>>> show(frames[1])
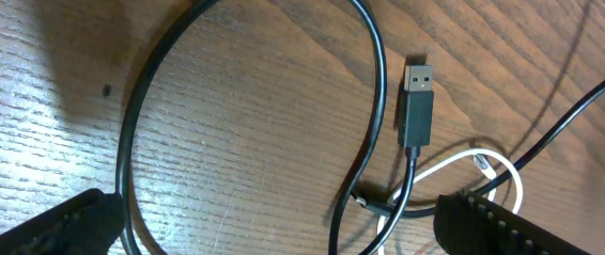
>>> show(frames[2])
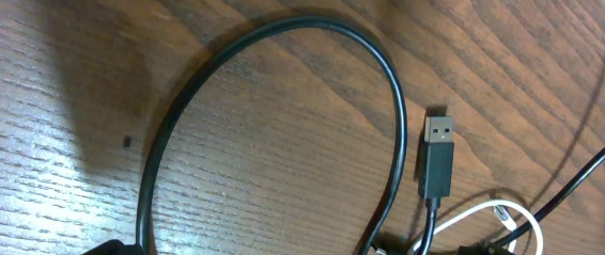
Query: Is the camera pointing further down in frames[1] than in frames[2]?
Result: yes
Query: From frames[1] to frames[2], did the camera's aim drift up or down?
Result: up
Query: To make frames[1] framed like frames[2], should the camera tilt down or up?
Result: up
